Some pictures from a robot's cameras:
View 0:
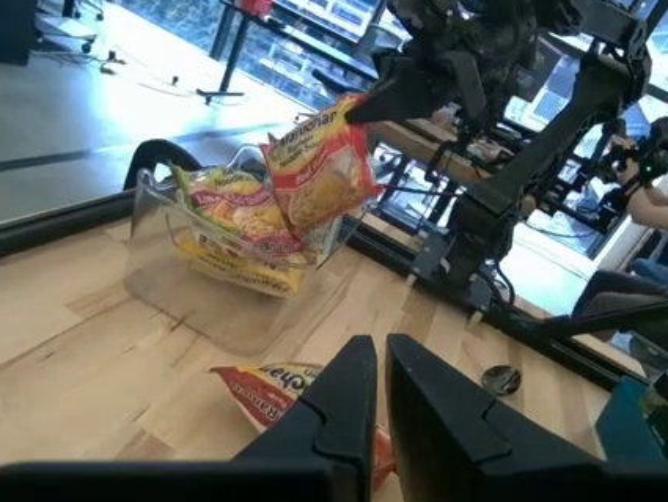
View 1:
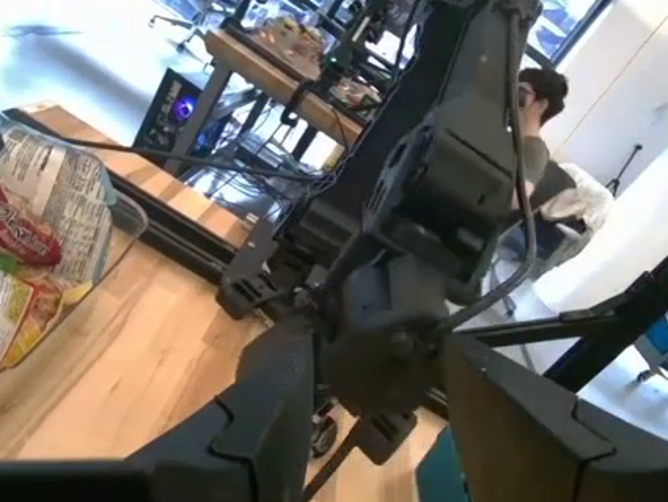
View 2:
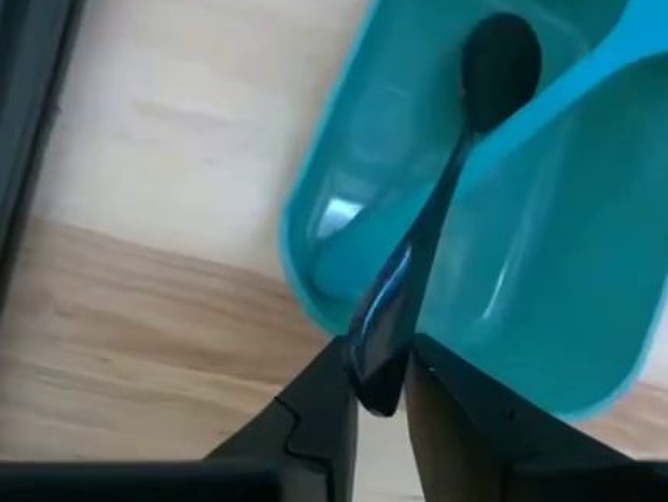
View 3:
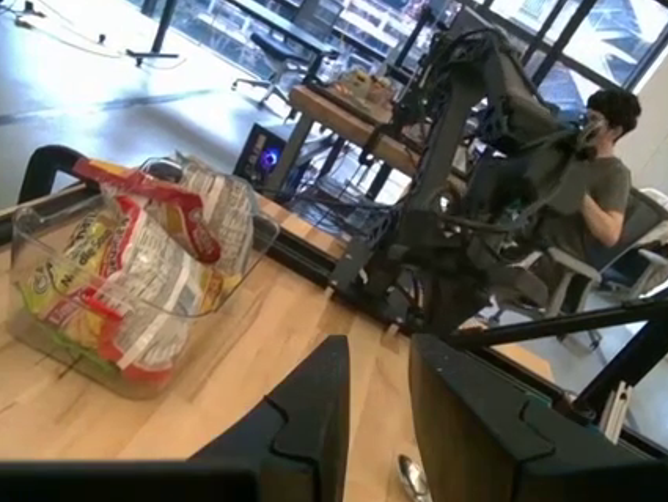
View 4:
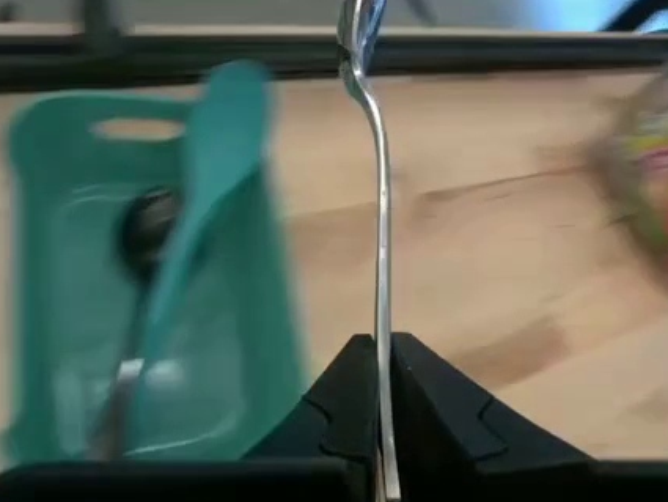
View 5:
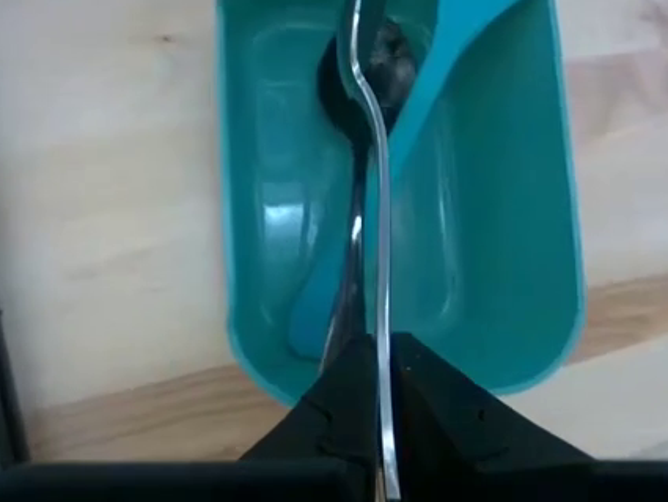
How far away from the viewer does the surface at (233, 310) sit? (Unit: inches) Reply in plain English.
Roughly 5.5 in from the viewpoint.
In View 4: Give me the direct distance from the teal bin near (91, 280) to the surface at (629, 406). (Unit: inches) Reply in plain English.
About 13.0 in apart.
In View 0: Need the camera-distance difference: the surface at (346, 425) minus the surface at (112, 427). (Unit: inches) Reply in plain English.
Just about -10.5 in.
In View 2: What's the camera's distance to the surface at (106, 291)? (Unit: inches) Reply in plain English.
Approximately 6.3 in.
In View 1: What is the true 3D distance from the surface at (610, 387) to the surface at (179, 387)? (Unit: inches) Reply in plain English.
It's about 155.8 in.
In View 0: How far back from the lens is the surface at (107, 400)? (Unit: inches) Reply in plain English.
It's roughly 13.7 in from the lens.
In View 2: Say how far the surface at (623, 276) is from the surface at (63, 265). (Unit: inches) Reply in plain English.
That's roughly 6.7 in.
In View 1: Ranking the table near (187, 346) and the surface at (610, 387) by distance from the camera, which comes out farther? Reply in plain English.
The surface at (610, 387).
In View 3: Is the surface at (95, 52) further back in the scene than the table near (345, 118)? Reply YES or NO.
YES
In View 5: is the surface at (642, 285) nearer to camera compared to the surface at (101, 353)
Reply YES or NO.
NO
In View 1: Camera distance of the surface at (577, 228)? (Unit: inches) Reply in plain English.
Its depth is about 139.3 in.
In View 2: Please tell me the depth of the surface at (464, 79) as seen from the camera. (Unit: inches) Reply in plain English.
Looks like 7.1 in.
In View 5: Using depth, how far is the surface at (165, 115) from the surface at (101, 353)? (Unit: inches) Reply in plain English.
Just about 3.5 in.
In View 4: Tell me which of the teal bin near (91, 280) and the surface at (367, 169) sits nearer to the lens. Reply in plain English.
The teal bin near (91, 280) is in front.
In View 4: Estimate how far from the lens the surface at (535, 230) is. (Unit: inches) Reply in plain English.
About 14.2 in.
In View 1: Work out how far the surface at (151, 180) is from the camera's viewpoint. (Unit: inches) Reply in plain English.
It's about 28.1 in away.
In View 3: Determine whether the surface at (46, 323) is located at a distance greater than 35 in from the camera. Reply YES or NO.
NO
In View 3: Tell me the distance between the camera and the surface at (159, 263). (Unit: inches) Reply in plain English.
That's 16.7 in.
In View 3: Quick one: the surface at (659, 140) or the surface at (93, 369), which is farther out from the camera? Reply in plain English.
That would be the surface at (659, 140).
